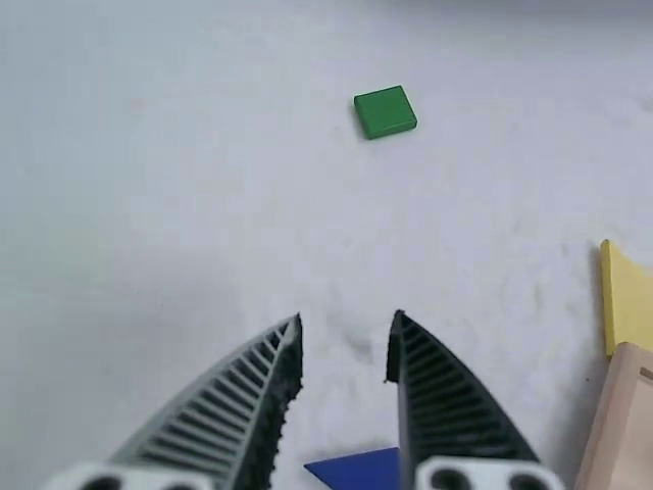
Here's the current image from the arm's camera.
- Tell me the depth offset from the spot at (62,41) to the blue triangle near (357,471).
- Around -15 cm
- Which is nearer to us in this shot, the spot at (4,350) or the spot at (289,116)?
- The spot at (4,350)
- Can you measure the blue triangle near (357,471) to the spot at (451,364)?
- Around 14 cm
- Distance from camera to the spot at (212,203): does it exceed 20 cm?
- Yes
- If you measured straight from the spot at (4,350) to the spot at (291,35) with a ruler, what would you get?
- Around 29 cm
